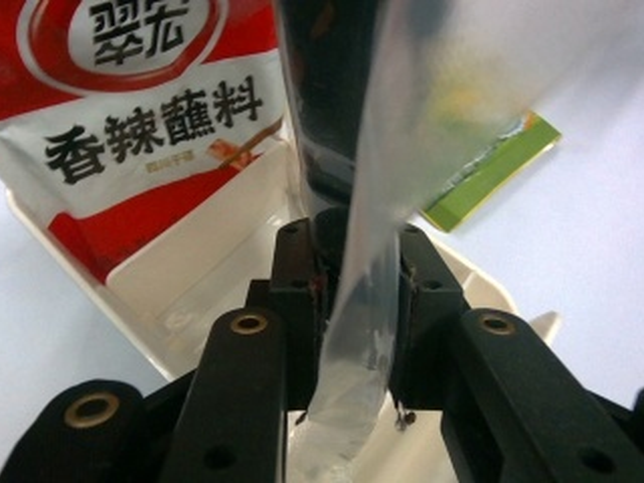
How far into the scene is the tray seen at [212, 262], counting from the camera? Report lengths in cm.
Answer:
Maybe 27.3 cm.
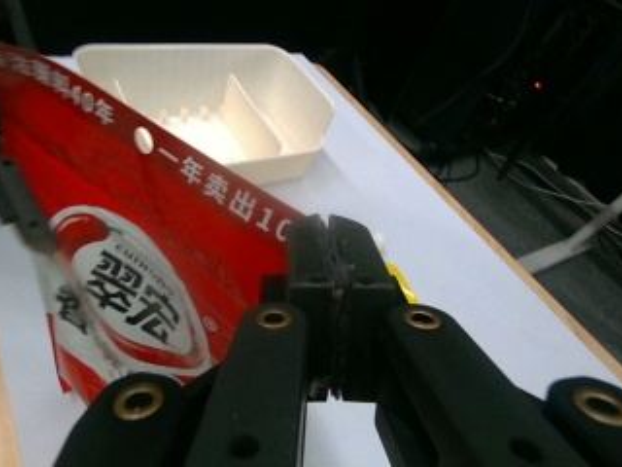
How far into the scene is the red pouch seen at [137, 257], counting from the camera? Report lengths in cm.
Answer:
Maybe 15.6 cm.
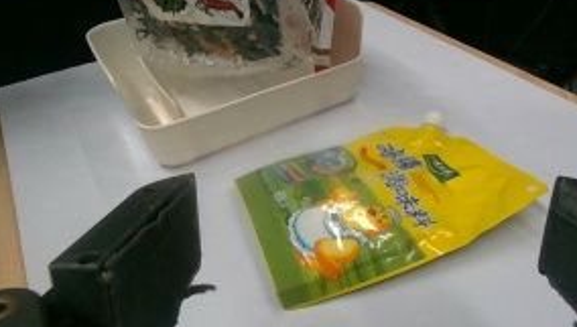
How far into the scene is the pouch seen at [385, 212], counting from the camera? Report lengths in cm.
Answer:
Maybe 30.6 cm.
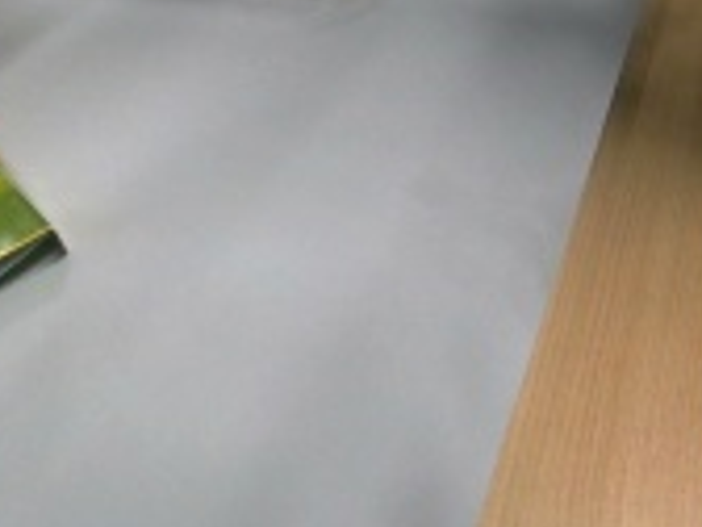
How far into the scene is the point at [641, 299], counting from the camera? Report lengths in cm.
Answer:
Maybe 28.5 cm.
